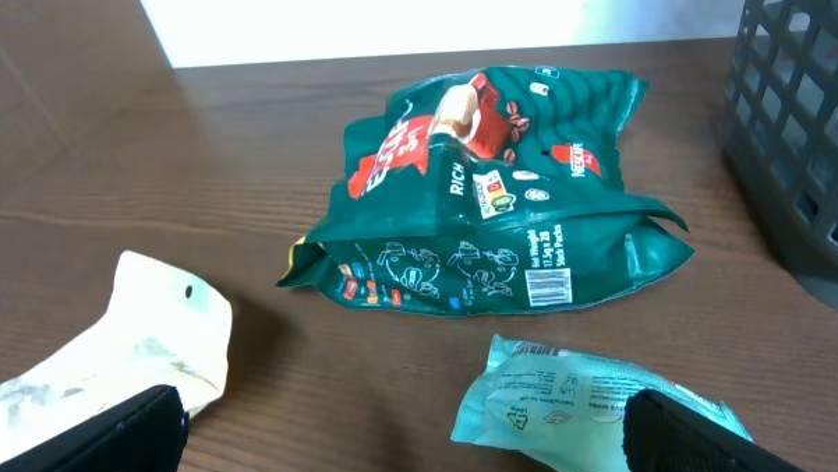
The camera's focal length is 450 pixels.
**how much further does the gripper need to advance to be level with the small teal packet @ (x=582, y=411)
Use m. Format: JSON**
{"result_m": 0.067}

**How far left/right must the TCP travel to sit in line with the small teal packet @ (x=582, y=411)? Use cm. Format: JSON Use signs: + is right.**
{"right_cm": 7.4}

